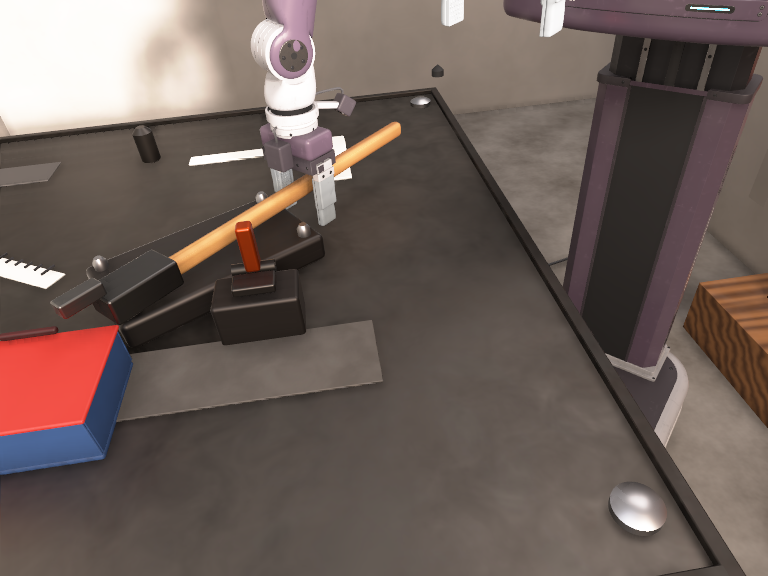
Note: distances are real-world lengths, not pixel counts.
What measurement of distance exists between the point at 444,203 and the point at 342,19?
2.310m

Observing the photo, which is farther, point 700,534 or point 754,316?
point 754,316

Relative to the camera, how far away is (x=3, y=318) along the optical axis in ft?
2.353

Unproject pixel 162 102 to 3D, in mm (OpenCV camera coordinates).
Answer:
(-1184, -991, 2927)

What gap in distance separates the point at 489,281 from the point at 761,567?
3.317 feet

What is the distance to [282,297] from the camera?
618 millimetres

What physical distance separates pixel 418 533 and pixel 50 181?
3.137 ft

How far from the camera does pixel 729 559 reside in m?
0.416

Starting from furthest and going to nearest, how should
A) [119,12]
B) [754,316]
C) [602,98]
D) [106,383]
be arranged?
1. [119,12]
2. [754,316]
3. [602,98]
4. [106,383]

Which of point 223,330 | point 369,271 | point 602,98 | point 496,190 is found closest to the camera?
point 223,330

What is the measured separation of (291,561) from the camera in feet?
1.466

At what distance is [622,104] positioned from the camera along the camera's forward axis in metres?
0.985

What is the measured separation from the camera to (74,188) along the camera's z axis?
0.997m

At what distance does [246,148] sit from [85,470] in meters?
0.717

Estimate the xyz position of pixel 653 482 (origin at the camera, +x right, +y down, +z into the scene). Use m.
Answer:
(0.236, 0.170, 0.480)

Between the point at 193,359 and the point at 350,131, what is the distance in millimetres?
648

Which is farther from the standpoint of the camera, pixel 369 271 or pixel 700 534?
pixel 369 271

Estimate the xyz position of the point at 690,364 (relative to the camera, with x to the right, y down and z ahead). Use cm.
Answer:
(90.4, 22.6, 161.6)

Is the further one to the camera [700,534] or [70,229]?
[70,229]

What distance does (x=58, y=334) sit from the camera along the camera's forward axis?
591 mm

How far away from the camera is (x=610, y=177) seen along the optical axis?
107.1 centimetres

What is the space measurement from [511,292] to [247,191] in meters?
0.501

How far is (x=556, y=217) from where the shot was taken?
7.471ft
